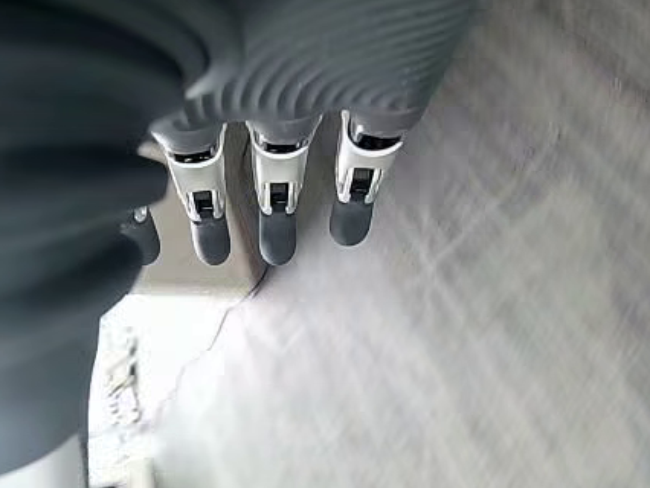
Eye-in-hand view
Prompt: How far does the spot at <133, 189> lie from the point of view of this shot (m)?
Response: 0.066 m

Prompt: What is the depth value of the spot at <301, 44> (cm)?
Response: 7.8 cm

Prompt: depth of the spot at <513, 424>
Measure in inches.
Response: 22.6 in

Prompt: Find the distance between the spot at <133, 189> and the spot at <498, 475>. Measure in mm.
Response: 616 mm

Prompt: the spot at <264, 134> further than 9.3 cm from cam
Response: yes

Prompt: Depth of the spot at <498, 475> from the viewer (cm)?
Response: 56.9 cm

